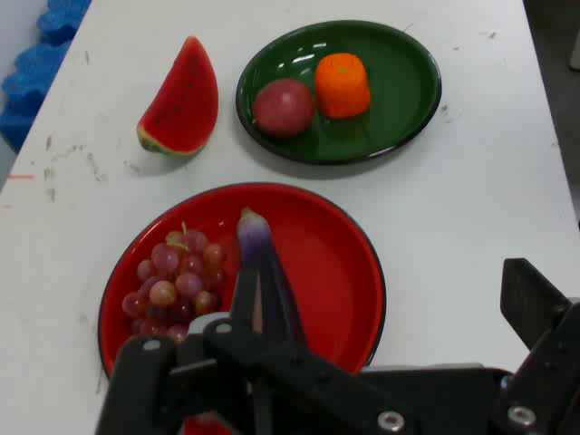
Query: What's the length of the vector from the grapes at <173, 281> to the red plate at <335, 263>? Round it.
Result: 14 cm
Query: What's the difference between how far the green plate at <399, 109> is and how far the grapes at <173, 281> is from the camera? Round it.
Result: 14 cm
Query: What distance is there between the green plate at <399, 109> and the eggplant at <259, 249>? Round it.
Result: 24 cm
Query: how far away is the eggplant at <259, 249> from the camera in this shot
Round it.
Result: 49 cm
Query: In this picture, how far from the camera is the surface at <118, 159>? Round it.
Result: 62 cm
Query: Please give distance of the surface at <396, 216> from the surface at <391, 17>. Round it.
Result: 31 cm
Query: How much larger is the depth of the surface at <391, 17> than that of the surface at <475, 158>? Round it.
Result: 14 cm
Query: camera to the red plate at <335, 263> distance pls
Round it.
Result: 50 cm
